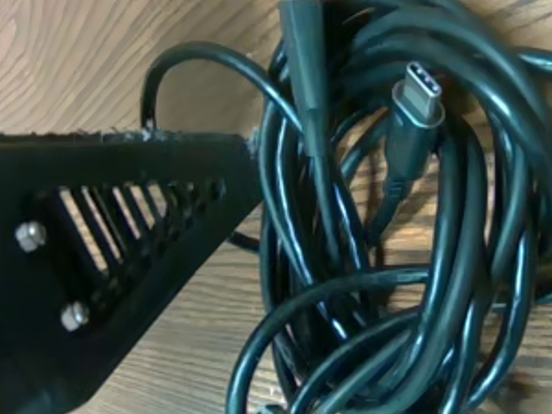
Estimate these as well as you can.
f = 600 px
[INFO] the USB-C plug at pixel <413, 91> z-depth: 117 mm.
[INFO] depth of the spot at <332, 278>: 152 mm.
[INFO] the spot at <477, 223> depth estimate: 113 mm.
